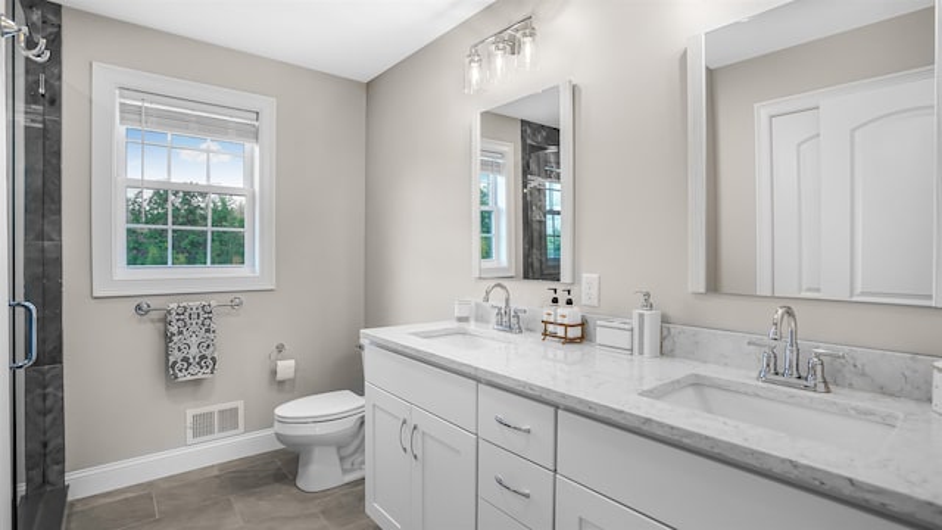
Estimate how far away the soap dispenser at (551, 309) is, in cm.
199.0
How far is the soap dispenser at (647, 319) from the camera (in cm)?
165.5
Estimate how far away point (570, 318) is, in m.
1.914
